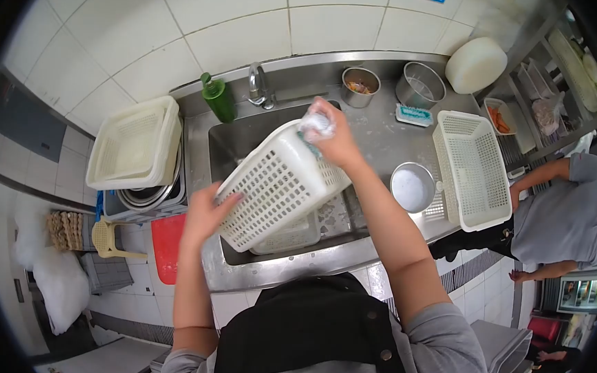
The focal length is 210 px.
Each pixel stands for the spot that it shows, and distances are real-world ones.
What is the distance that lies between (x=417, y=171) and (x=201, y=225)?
0.639 m

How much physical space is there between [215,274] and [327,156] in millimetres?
545

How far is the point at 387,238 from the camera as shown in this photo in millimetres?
346

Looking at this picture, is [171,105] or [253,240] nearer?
[253,240]

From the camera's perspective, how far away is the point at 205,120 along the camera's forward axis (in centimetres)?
74.8

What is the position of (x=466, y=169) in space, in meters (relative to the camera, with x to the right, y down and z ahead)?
(0.689, -0.067, 0.666)

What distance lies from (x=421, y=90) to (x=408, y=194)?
1.471 feet

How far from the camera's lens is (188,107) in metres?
0.738

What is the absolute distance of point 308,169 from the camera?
1.109 feet

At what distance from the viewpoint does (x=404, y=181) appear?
612 mm

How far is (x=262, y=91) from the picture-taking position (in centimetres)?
66.7

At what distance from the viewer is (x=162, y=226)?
3.074ft

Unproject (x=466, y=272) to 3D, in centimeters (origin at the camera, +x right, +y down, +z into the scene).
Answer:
(152.7, 78.9, 136.2)

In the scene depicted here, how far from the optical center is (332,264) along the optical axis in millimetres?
631

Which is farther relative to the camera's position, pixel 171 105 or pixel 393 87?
pixel 393 87

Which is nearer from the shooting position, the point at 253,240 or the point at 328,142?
the point at 328,142

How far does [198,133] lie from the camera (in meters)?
0.732

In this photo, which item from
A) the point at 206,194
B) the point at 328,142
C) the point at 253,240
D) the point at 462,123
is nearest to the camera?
the point at 328,142

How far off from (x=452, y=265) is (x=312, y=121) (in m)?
1.779

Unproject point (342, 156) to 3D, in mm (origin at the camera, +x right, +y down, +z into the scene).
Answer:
(70, -48, 334)

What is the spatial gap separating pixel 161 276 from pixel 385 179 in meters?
1.162

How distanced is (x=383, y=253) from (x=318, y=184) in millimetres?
183

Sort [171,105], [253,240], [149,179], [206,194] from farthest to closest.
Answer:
[171,105] → [149,179] → [253,240] → [206,194]
